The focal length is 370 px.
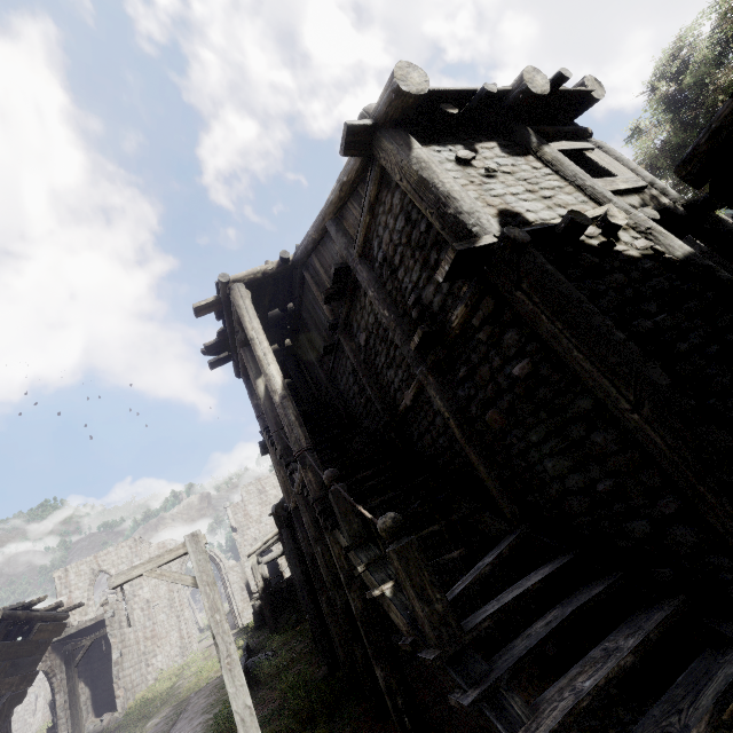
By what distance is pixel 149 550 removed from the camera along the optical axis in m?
31.8

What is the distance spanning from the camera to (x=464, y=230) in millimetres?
4410

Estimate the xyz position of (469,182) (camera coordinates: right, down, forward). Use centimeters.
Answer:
(145, -259, 517)

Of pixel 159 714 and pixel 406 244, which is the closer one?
pixel 406 244

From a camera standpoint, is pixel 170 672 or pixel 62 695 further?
pixel 170 672

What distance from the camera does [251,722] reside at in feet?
18.5

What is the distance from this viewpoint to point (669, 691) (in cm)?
301

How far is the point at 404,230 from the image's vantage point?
19.1ft

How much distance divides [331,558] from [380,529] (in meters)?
5.64

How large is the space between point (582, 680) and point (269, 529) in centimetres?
3571

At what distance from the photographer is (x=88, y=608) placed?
28.6 meters

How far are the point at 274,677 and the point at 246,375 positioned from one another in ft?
38.5

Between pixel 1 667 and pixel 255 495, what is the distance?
24.9 m

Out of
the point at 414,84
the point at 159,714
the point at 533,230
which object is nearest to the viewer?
the point at 533,230

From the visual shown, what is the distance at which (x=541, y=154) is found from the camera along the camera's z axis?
6086mm

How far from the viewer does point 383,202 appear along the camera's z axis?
6.20 meters

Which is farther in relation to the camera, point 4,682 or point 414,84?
point 4,682

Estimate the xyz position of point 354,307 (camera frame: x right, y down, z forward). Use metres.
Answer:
(-0.28, -1.37, 8.52)

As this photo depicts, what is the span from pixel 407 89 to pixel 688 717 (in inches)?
270

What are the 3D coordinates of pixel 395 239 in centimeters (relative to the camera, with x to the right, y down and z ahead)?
(49, -212, 612)

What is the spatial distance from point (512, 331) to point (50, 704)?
57055 mm

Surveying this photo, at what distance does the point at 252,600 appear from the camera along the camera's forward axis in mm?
22703

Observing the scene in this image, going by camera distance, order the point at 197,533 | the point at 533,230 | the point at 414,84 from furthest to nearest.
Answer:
the point at 197,533 → the point at 414,84 → the point at 533,230
